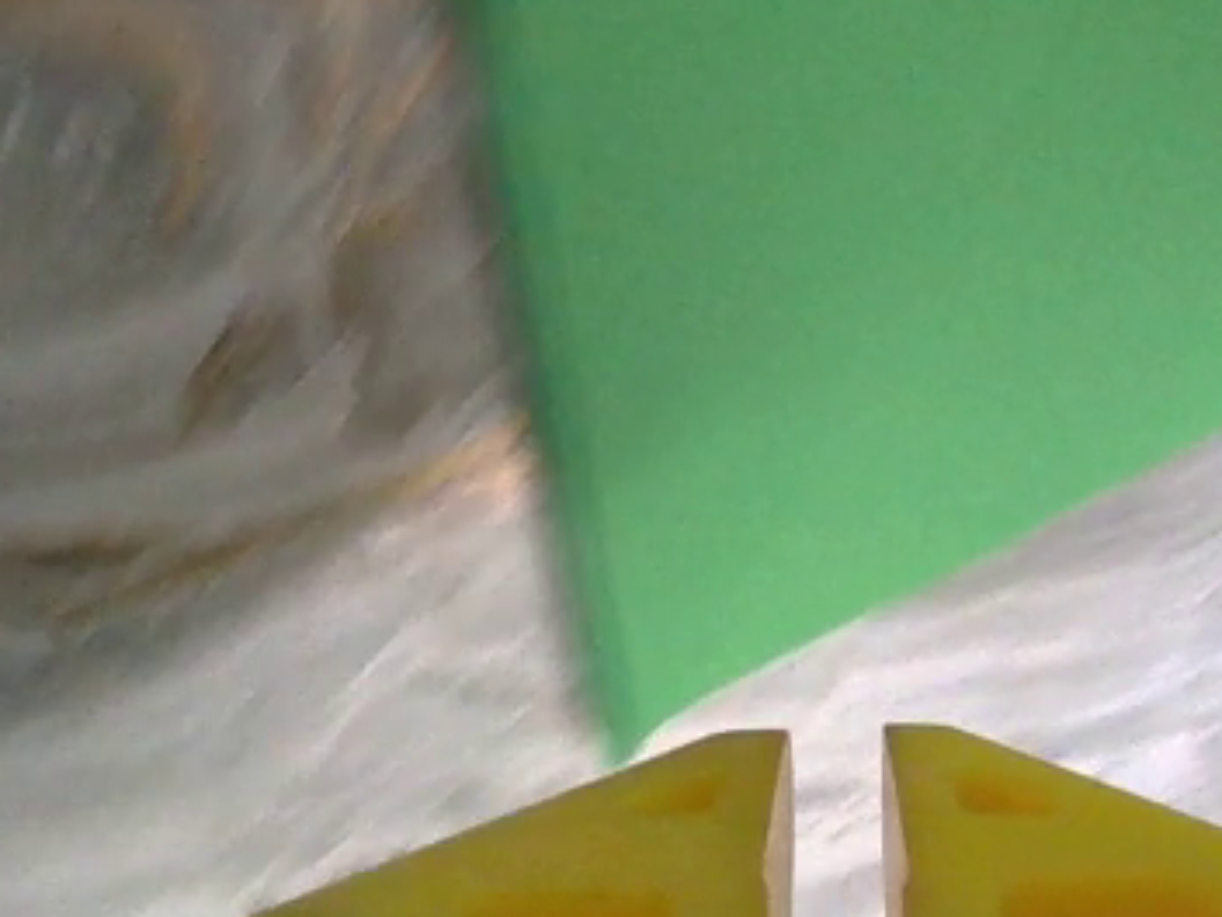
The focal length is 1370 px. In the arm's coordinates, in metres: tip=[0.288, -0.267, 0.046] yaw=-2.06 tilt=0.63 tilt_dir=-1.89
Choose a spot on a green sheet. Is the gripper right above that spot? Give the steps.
Green sheet: pixel (900, 46)
Going straight down, the gripper lands at: (607, 589)
Gap right in the picture: about 0.031 m
Gap up in the picture: about 0.044 m
Picture right, in the arm's axes = (cos(yaw), sin(yaw)) = (cos(-2.06), sin(-2.06)) = (-0.470, -0.883)
Picture up, in the arm's axes = (-sin(yaw), cos(yaw)) = (0.883, -0.470)
Move = gap right * picture right + gap up * picture up = 0.031 * (-0.470, -0.883) + 0.044 * (0.883, -0.470) = (0.024, -0.048) m
Goal = tip + move = (0.288, -0.267) + (0.024, -0.048) = (0.312, -0.315) m
Distance to move = sqrt(0.024^2 + (-0.048)^2) = 0.054 m
Lined up (within 0.02 m)? 0.054 >= 0.02, so no
